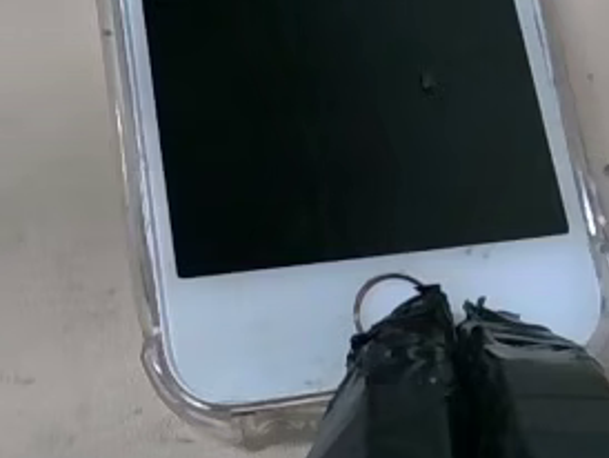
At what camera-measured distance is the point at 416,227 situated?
0.105 m

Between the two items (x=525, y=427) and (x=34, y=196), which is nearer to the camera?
(x=525, y=427)

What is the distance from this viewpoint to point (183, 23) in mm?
112

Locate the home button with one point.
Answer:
(392, 301)

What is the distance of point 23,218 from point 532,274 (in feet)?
0.202

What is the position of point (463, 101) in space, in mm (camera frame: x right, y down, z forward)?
(20, -16, 110)

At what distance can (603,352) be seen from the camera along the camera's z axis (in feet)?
0.331

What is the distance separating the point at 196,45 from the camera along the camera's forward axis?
111 millimetres

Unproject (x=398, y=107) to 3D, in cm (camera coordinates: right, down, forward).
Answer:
(1.2, -1.5, 10.9)

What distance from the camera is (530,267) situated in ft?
0.340

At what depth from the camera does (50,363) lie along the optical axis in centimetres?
10.3

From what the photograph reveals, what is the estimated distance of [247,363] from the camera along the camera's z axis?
0.327 ft

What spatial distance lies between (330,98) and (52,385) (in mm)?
47

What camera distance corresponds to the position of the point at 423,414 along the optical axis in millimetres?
71

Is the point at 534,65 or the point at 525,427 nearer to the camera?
the point at 525,427

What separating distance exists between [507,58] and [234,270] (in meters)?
0.044

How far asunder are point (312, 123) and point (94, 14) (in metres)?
0.032

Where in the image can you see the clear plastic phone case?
[176,390]
